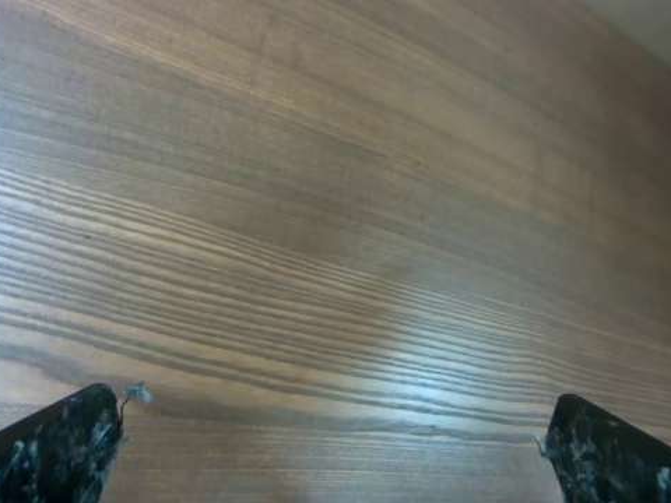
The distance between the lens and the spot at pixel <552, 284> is 21.4 inches.
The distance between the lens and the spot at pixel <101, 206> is 13.2 inches.
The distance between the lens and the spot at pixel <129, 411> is 12.5 inches.
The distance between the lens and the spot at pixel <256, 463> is 13.8 inches.
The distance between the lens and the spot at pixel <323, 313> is 15.7 inches.
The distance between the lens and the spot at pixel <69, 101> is 13.3 inches.
